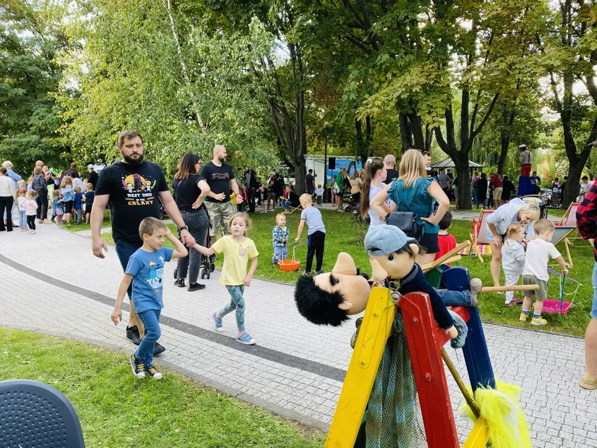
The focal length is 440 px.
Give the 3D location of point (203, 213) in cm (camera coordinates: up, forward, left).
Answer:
(18, 761, 165)

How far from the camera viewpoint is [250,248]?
5.12 m

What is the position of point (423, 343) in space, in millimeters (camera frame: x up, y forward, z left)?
(-580, 2125, -607)

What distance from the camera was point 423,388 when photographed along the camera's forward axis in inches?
85.4

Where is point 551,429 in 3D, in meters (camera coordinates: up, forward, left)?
(-1.55, 3.31, -1.91)

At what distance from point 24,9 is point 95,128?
18142 mm

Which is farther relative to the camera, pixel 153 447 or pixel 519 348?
pixel 519 348

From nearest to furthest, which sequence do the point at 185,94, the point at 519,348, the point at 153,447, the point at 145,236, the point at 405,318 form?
the point at 405,318 < the point at 153,447 < the point at 145,236 < the point at 519,348 < the point at 185,94

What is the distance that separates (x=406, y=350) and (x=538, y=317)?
3.98 m

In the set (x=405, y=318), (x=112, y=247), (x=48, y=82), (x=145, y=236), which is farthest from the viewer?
(x=48, y=82)

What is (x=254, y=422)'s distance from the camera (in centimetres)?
337

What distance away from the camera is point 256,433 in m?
3.22

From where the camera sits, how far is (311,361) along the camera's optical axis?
15.0ft

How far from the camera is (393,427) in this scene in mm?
2342

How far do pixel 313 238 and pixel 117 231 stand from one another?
3973 mm

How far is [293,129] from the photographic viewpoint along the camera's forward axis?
2369 cm

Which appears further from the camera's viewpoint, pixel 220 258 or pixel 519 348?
pixel 220 258

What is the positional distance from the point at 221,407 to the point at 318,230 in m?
4.56

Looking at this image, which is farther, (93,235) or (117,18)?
(117,18)

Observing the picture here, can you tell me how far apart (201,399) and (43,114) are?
26.7 meters

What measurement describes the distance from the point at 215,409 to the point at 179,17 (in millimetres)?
14437

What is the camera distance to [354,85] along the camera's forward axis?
1281 centimetres

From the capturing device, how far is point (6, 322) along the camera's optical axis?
5863 millimetres
